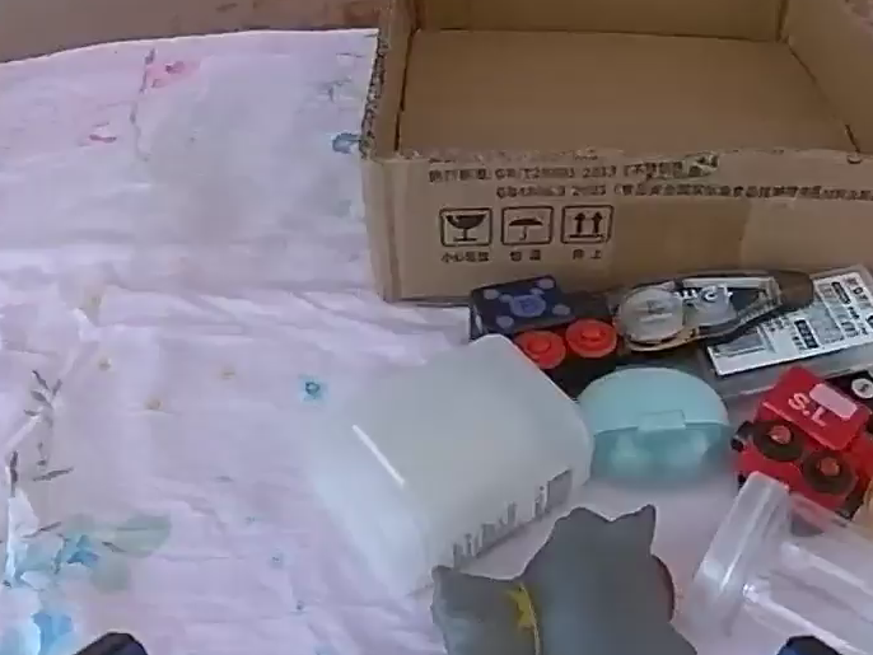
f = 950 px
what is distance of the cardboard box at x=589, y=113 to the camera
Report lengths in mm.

487 millimeters

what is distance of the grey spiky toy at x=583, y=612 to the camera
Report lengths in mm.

268 millimeters

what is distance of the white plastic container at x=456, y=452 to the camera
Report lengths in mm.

306 millimeters

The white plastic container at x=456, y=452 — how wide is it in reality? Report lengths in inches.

3.4 inches

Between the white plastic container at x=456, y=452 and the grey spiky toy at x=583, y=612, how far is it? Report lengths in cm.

6.9 centimeters

